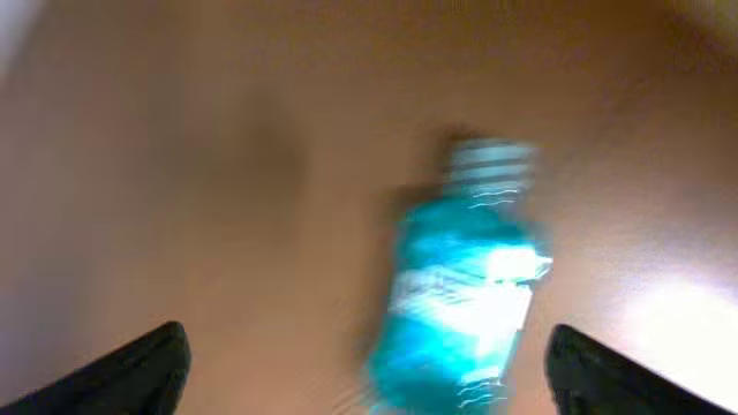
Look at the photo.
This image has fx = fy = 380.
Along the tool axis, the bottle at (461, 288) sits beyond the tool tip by 9.7 centimeters.
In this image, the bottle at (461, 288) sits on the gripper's right.
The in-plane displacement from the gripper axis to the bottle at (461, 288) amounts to 5.2 centimeters to the right and 5.6 centimeters down.
